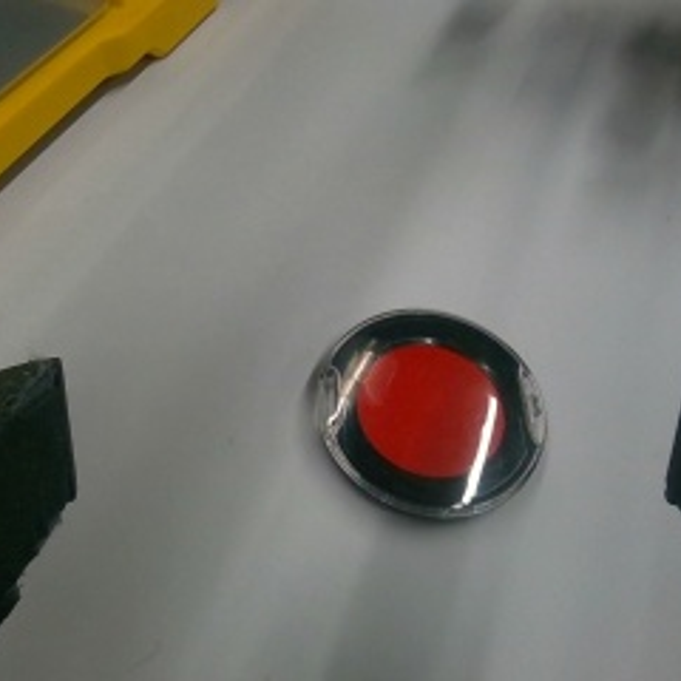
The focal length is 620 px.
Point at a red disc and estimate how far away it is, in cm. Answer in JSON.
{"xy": [432, 410], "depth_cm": 16.7}
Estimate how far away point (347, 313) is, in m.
0.196
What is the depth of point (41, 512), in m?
0.078
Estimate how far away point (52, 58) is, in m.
0.220
